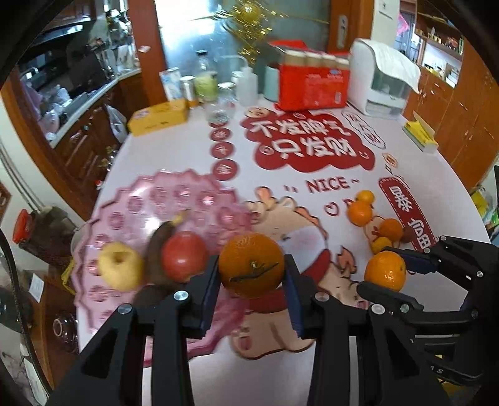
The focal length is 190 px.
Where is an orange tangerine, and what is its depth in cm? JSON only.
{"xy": [251, 265], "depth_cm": 9.5}
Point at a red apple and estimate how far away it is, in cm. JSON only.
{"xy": [184, 254], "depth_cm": 20.8}
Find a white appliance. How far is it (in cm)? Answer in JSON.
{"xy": [380, 81], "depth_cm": 41.7}
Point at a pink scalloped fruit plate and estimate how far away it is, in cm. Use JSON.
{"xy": [175, 194], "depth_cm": 28.9}
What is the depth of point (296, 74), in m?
0.422
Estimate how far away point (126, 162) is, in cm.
41.8
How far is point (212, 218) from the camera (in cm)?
27.0
